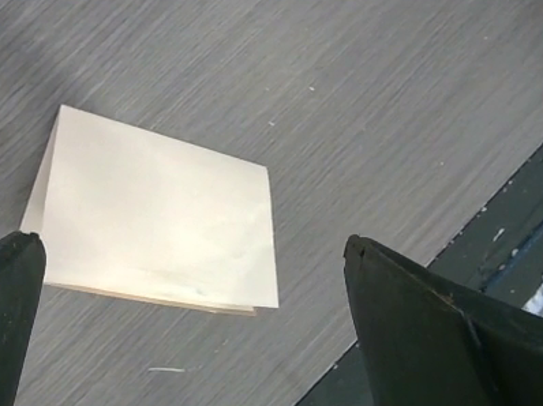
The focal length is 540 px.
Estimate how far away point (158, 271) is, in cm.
27.6
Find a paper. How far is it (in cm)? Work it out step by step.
Pixel: (183, 240)
Opposite edges: (34, 188), (273, 259)
Size in the image = √((273 − 34)² + (259 − 188)²) = 249 px
Actual size ≈ 13.6 cm
Distance from the camera = focal length × actual size / size in the image = 540 × 13.6 / 249 = 29.5 cm
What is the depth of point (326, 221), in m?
0.361
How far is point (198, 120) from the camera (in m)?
0.313
